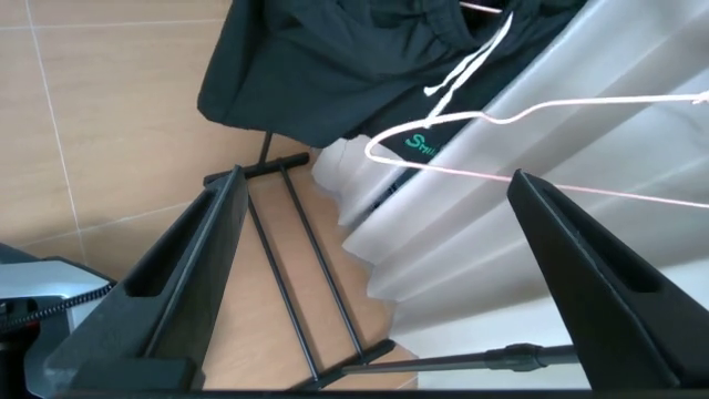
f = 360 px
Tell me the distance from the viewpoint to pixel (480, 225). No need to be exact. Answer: Estimated at 30 inches.
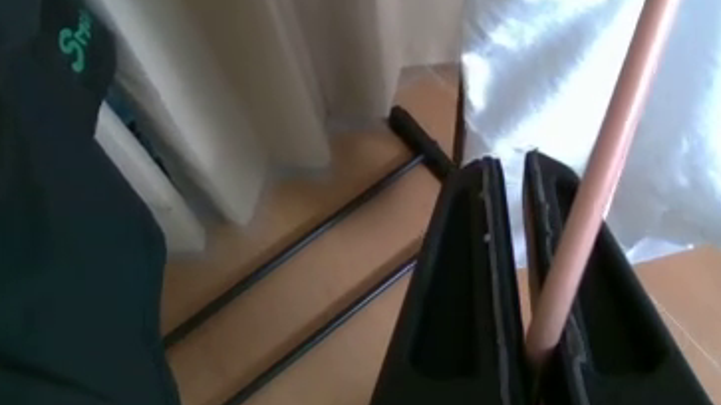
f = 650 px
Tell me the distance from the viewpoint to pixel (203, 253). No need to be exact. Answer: Estimated at 51 inches.
